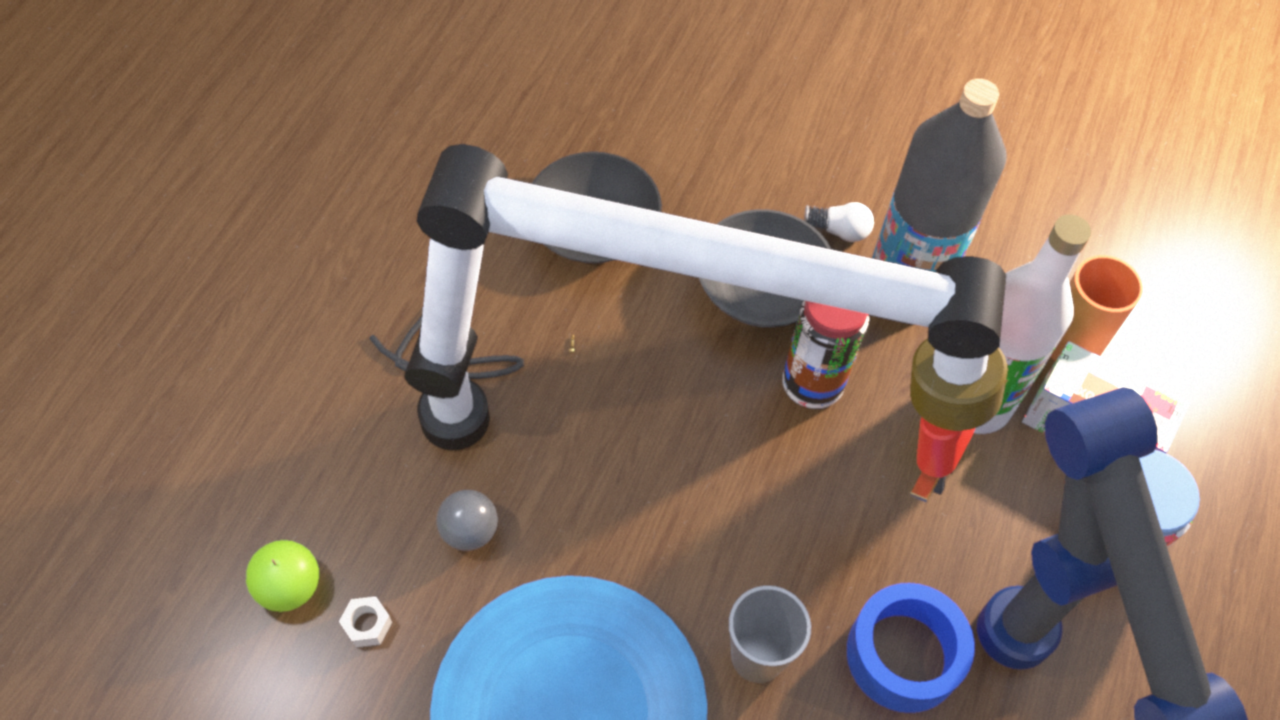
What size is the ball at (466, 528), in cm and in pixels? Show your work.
True span ≈ 5.5 cm
Edge pixels: (466, 490), (466, 550)
Span in the image = 550 - 490 = 60 px
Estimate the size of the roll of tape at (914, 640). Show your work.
True span ≈ 11.3 cm
Edge pixels: (866, 694), (951, 601)
Span in the image = √((951 - 866)² + (694 - 601)²) = 126 px
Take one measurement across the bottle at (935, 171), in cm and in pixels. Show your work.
True span ≈ 8.5 cm
Edge pixels: (904, 161), (993, 191)
Span in the image = √((993 - 904)² + (191 - 161)²) = 94 px
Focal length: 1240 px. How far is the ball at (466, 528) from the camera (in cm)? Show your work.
Distance from the camera = focal length · true span / span in the image = 1240 · 5.5 / 60 = 113.7 cm
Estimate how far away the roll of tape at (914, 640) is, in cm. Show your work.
Distance from the camera = focal length · true span / span in the image = 1240 · 11.3 / 126 = 111.2 cm
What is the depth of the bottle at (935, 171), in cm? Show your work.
Distance from the camera = focal length · true span / span in the image = 1240 · 8.5 / 94 = 112.1 cm
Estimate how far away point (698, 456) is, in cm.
123.7
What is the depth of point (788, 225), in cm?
133.8
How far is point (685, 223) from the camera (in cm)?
90.4
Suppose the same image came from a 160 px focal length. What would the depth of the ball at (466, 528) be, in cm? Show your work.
Distance from the camera = focal length · true span / span in the image = 160 · 5.5 / 60 = 14.7 cm
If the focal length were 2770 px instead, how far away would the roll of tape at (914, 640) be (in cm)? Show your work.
Distance from the camera = focal length · true span / span in the image = 2770 · 11.3 / 126 = 248.4 cm
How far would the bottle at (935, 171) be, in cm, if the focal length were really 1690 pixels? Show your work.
Distance from the camera = focal length · true span / span in the image = 1690 · 8.5 / 94 = 152.8 cm
